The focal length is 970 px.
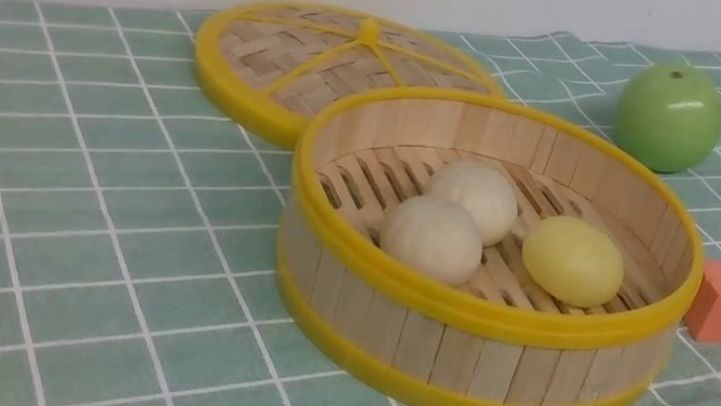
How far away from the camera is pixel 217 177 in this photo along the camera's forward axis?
57.2cm

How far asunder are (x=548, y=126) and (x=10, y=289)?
1.028 feet

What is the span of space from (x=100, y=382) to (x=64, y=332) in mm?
34

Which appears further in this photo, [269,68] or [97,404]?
[269,68]

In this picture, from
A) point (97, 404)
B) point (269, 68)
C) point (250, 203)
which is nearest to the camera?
point (97, 404)

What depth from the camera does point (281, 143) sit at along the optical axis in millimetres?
617

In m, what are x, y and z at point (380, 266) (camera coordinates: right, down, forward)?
(0.009, 0.027, 0.424)

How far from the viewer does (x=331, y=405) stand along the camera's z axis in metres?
0.434

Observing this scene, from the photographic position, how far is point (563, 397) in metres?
0.438

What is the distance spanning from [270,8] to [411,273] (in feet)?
1.238

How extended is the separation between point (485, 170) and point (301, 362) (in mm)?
145

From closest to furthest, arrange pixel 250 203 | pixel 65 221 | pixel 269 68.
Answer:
pixel 65 221 → pixel 250 203 → pixel 269 68

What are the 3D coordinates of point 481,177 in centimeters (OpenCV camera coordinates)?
(6.3, -1.4, 50.9)

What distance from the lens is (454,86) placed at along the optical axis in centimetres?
70.9

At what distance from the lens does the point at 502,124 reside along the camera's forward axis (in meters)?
0.596

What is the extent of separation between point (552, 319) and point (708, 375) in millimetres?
146

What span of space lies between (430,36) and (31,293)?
421 millimetres

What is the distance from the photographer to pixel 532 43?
2.903 feet

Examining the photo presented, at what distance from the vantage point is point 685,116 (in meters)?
0.685

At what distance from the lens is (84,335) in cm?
44.0

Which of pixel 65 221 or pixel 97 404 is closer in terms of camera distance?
pixel 97 404

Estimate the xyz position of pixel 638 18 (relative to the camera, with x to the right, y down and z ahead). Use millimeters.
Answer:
(267, -178, 930)

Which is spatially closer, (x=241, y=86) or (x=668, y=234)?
(x=668, y=234)
